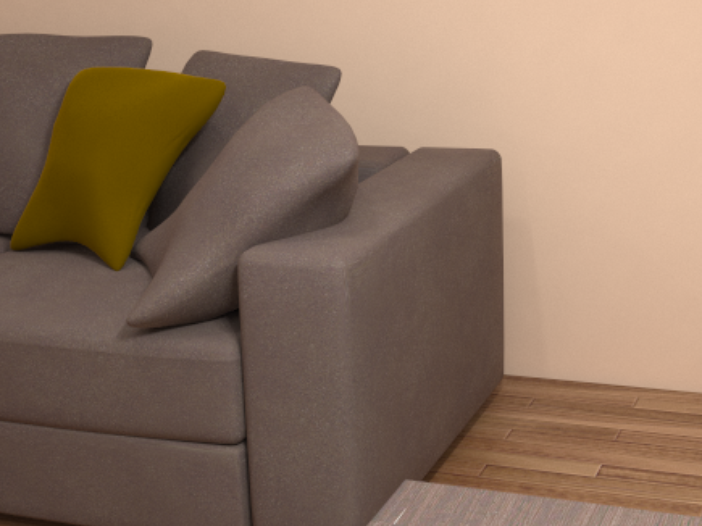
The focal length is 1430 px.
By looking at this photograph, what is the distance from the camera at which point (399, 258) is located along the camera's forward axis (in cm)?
329

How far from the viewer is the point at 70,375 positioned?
3.28m

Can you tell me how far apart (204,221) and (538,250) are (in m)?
1.47

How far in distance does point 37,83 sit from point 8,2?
2.63ft

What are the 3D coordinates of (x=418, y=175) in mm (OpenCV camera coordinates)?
(176, -230, 3764)

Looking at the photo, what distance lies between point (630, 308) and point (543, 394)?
1.18 ft

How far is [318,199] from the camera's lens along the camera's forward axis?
3137mm

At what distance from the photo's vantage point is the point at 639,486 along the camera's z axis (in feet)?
12.0

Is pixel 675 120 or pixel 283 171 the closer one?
pixel 283 171

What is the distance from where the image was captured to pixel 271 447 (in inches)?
124

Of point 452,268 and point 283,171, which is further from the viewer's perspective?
point 452,268

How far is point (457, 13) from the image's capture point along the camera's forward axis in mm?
4245

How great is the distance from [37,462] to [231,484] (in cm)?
52

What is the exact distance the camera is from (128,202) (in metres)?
3.66

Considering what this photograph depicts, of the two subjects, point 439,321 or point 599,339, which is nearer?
point 439,321

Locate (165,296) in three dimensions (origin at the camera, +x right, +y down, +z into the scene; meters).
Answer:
(-0.41, 0.07, 3.12)

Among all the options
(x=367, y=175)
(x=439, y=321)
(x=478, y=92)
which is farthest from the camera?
(x=478, y=92)

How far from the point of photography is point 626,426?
13.3ft

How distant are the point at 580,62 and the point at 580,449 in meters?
1.11

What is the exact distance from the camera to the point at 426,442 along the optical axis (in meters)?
3.57

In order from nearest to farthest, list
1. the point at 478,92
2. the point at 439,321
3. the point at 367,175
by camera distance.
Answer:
the point at 439,321 → the point at 367,175 → the point at 478,92

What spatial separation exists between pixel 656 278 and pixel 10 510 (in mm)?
1970

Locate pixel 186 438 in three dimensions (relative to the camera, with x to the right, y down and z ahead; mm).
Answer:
(-374, 397, 3227)
